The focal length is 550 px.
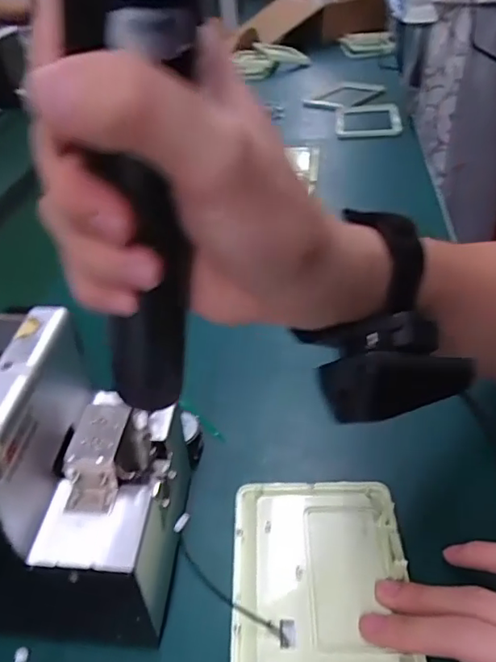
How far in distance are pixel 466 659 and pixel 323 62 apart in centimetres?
129.9

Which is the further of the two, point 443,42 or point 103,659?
point 443,42

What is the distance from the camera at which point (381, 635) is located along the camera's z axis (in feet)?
0.888

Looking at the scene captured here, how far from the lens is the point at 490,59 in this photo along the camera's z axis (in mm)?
840

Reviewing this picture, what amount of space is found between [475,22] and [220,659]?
0.869m

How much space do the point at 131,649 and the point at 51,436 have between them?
128mm

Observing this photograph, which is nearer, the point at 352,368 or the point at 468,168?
the point at 352,368

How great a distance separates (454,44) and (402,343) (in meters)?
0.767

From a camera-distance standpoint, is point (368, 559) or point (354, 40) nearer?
point (368, 559)

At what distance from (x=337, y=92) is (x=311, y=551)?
981 millimetres

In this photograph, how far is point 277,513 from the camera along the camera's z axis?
1.128ft

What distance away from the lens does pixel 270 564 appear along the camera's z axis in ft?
1.043

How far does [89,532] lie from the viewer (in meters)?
0.265

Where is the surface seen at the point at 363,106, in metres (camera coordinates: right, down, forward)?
(0.204, -0.401, 1.044)

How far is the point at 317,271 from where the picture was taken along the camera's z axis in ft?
0.689

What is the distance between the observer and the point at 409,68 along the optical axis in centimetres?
100.0

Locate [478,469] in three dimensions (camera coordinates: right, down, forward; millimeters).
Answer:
(163, 100, 399)

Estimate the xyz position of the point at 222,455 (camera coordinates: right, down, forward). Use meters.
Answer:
(-0.020, 0.094, 0.409)

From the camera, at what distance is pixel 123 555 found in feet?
0.838

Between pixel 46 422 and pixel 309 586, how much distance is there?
17.9cm

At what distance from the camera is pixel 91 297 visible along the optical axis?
0.204 metres

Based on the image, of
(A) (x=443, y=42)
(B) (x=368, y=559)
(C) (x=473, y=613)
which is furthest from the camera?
(A) (x=443, y=42)

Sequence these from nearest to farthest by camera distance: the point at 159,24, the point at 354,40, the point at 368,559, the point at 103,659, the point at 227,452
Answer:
the point at 159,24, the point at 103,659, the point at 368,559, the point at 227,452, the point at 354,40
